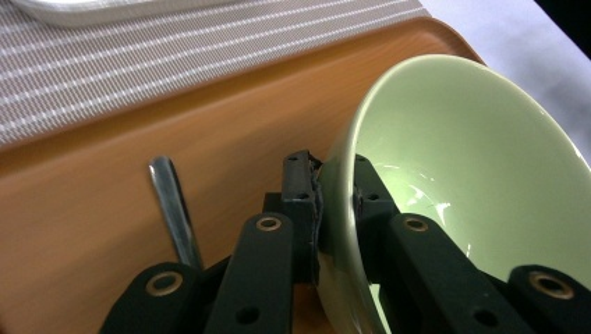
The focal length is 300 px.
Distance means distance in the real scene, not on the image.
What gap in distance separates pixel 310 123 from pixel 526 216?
0.111 m

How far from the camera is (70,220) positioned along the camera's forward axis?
0.388ft

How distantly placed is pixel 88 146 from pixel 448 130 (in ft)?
0.494

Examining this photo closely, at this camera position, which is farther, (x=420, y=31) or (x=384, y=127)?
(x=420, y=31)

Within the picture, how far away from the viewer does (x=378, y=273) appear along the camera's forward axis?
7.0 centimetres

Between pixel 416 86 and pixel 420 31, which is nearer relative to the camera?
pixel 416 86

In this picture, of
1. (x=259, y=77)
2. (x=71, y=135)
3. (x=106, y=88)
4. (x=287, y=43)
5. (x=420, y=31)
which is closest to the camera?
(x=71, y=135)

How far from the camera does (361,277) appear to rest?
6.4cm

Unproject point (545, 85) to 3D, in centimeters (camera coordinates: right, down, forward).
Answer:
(25.1, -8.1, 29.8)

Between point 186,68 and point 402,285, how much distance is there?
154mm

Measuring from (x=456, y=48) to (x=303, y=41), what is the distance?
0.140 metres

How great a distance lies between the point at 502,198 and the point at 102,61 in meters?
0.193

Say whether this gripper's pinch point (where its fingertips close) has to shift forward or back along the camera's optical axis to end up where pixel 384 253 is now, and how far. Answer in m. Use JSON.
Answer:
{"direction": "back", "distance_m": 0.046}

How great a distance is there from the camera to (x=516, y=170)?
0.112m

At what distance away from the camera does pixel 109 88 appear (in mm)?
147

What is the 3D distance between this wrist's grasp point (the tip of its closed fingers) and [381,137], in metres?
0.035

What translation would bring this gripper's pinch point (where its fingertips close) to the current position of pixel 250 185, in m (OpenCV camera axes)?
(-0.033, 0.003, 0.038)

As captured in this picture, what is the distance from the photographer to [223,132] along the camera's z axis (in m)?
0.156

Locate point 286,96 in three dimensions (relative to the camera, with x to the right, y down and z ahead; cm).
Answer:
(-0.5, -4.1, 17.9)

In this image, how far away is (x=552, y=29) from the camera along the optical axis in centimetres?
35.5

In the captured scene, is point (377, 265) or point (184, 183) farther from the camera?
point (184, 183)

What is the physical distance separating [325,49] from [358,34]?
34 millimetres

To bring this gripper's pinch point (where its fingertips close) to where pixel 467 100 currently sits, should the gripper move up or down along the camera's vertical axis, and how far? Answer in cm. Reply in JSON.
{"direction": "up", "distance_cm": 3.0}

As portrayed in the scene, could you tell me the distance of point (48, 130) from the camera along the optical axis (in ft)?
0.397

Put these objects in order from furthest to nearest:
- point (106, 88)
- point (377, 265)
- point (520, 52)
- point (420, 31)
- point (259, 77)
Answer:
point (520, 52), point (420, 31), point (259, 77), point (106, 88), point (377, 265)

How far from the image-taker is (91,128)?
0.421ft

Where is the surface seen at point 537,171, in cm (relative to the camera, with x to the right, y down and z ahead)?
(8.8, 0.2, 10.8)
